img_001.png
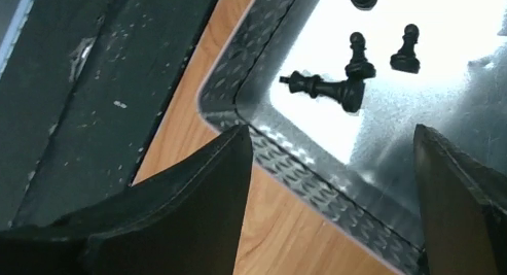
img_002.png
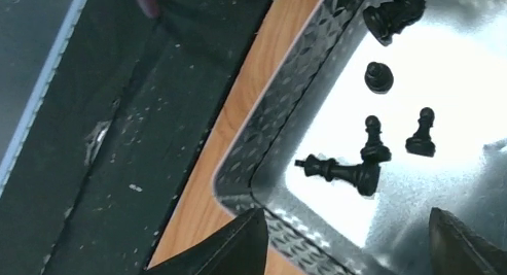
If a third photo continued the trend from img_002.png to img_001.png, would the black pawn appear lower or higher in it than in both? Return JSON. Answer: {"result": "higher"}
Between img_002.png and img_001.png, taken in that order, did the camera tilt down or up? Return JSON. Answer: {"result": "down"}
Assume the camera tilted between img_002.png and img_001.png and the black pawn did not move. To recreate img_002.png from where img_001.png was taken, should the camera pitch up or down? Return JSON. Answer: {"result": "up"}
